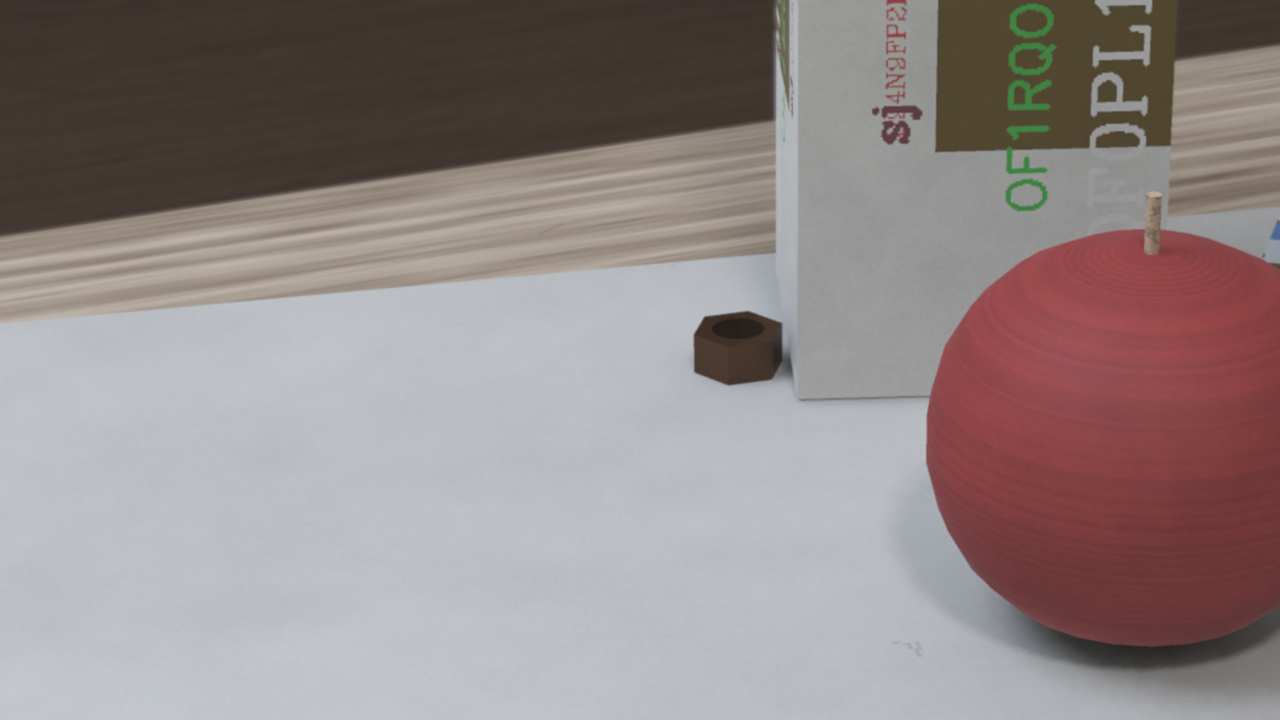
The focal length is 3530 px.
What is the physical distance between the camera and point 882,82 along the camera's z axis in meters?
0.66

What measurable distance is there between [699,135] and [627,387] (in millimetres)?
145

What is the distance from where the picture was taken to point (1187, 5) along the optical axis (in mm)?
3312

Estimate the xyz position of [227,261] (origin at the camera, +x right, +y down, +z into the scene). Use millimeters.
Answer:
(-89, -21, 764)

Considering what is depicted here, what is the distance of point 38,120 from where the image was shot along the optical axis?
307.8 centimetres

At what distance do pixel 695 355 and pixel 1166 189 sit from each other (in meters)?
0.10

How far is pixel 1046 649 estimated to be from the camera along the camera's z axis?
598 millimetres

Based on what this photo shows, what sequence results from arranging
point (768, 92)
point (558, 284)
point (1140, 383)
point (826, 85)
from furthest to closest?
point (768, 92) > point (558, 284) > point (826, 85) > point (1140, 383)

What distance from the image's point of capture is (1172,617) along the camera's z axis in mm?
574

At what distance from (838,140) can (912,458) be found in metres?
0.06

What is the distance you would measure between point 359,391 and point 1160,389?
0.20 meters

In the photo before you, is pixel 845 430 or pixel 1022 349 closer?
pixel 1022 349

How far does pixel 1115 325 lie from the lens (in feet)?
1.86

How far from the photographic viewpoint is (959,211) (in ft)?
2.21

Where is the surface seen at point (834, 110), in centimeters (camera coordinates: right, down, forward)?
(3.7, -4.7, 66.6)

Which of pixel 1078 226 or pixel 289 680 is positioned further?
pixel 1078 226

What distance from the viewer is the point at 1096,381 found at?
0.56m
